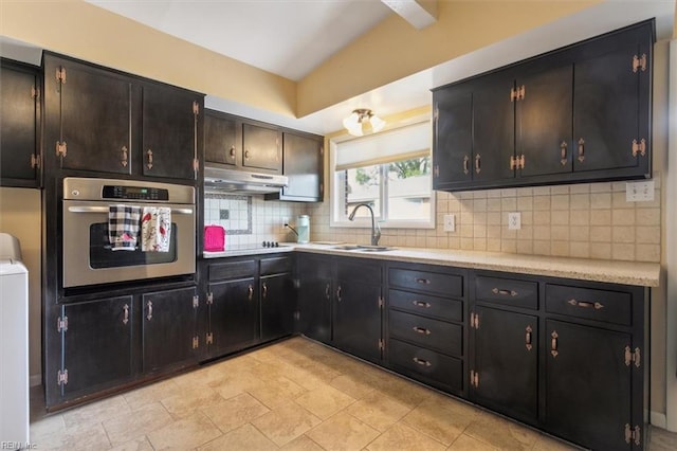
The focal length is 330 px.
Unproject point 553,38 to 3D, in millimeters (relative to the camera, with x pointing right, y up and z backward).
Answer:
(1238, 1073, -1870)

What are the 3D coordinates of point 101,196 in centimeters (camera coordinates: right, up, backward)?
(-158, 19, -217)

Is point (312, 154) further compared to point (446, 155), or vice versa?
point (312, 154)

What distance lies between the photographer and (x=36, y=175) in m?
2.14

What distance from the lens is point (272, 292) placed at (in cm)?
314

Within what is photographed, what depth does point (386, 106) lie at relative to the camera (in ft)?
9.91

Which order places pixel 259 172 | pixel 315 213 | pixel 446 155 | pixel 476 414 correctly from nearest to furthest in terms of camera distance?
1. pixel 476 414
2. pixel 446 155
3. pixel 259 172
4. pixel 315 213

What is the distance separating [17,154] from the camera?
2.09 metres

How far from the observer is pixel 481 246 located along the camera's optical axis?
2629 millimetres

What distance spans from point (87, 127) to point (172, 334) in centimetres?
157

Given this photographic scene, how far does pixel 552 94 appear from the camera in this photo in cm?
199

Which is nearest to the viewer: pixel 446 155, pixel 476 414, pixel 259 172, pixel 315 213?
pixel 476 414

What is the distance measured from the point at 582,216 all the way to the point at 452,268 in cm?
92

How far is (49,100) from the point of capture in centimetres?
203

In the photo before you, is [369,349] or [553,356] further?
[369,349]

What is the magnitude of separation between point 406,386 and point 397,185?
188 cm

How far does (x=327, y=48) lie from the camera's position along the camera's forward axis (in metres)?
2.89

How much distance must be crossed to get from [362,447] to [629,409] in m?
1.28

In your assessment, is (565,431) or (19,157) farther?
(19,157)

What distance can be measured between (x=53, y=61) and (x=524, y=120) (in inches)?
118

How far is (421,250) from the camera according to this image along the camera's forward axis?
2.85 metres

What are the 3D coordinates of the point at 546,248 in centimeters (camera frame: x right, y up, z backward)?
(146, -16, -229)

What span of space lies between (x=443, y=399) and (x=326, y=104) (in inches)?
102
